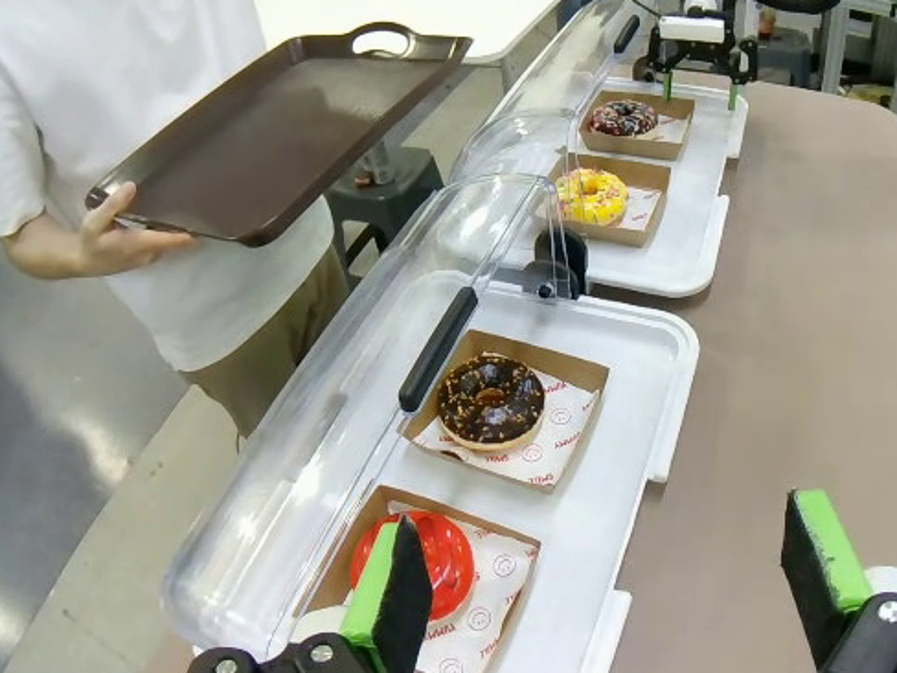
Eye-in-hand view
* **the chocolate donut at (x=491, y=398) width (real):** 8.9 centimeters
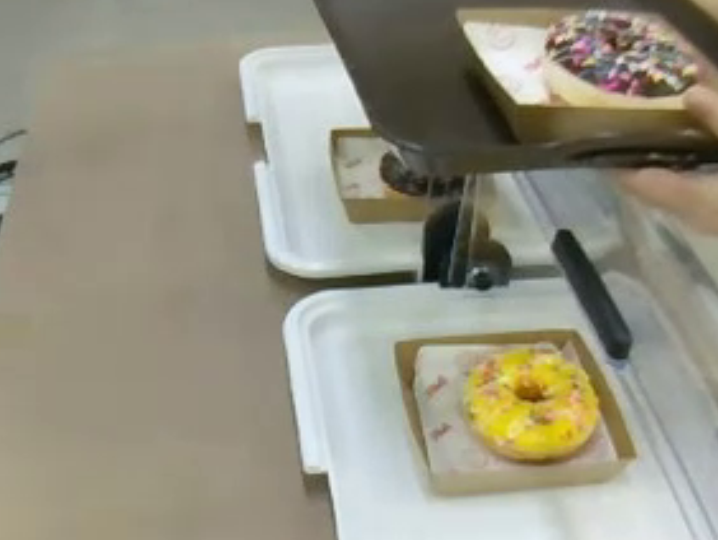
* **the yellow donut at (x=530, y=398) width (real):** 9.3 centimeters
